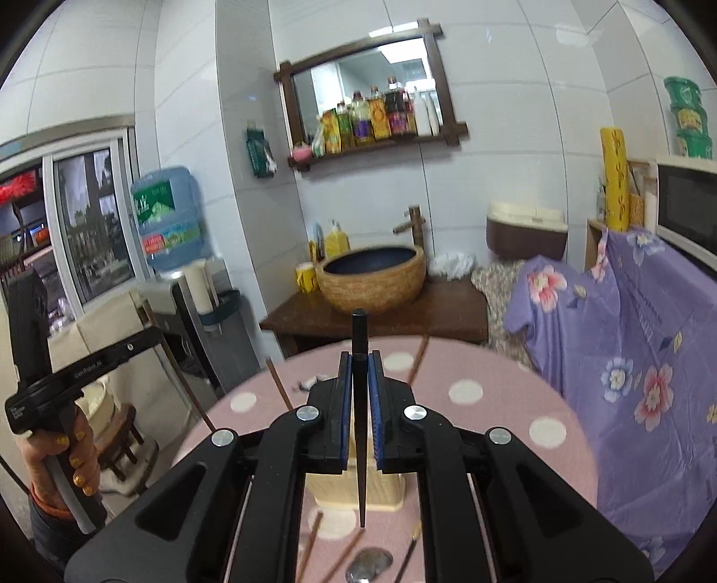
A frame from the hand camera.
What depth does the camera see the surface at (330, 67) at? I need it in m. About 0.922 m.
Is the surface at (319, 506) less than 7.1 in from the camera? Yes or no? no
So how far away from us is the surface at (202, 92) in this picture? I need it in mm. Roughly 735 mm.
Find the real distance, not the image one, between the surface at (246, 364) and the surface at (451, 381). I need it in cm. My estimate is 93.0 cm.
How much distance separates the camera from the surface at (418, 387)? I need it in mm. Estimated at 537 mm.
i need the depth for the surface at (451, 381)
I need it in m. Roughly 0.528 m.
